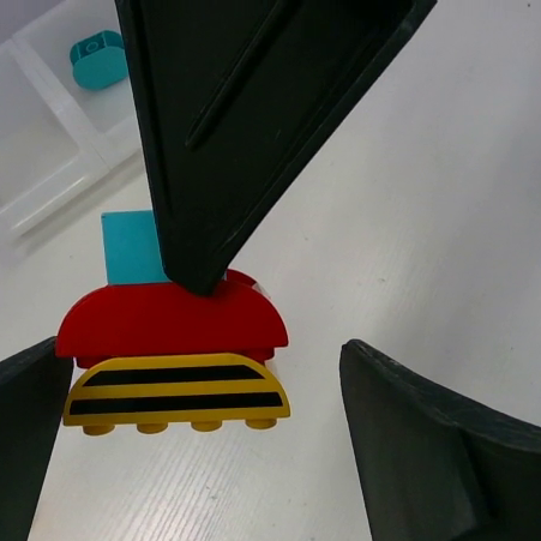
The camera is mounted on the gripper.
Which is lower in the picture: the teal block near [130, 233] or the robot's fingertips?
the robot's fingertips
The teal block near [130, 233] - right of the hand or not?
no
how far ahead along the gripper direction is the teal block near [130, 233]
0.008 m
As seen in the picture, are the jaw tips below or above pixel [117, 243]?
below
